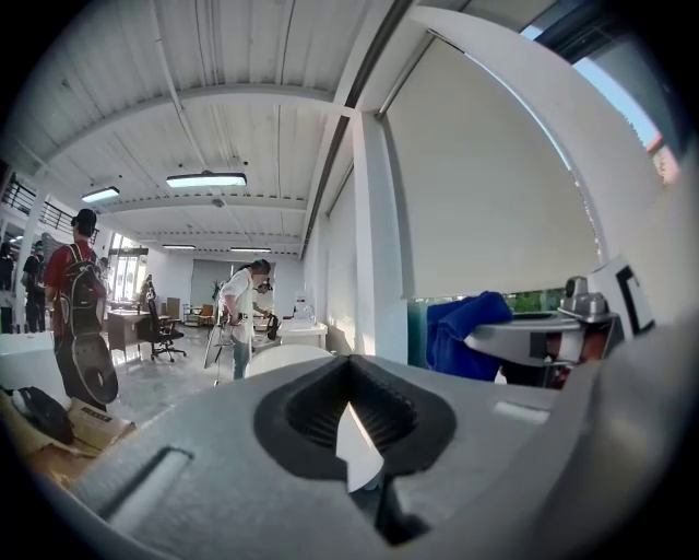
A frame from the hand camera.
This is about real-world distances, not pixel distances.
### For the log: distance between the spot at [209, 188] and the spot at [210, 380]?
Just about 2.89 meters.

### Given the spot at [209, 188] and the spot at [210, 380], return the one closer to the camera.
The spot at [210, 380], by the look of it.

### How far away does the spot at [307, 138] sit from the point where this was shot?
Estimated at 1.54 meters.

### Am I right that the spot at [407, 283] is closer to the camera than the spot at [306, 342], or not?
yep

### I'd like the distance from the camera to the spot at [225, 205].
2.31 meters from the camera.

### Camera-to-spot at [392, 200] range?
Roughly 0.92 meters.

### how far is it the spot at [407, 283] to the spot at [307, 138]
Roughly 1.97 meters in a straight line.

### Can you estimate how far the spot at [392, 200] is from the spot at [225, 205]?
It's about 2.89 meters.

